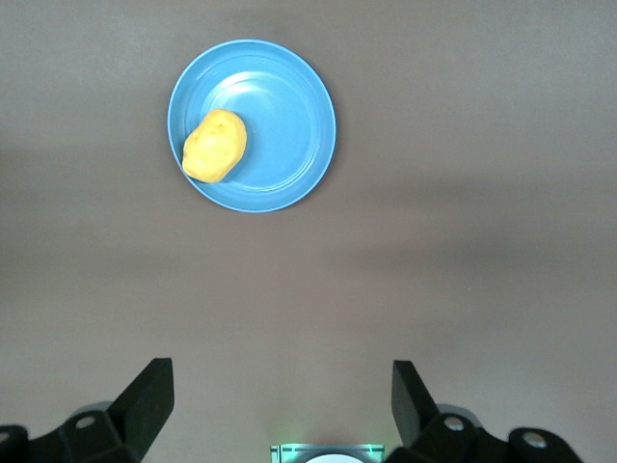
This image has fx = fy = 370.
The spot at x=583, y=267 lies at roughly 20.6 in from the camera.
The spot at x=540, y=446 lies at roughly 3.6 in from the camera.
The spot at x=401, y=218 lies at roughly 19.7 in from the camera.
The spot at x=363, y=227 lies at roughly 19.8 in from the camera.
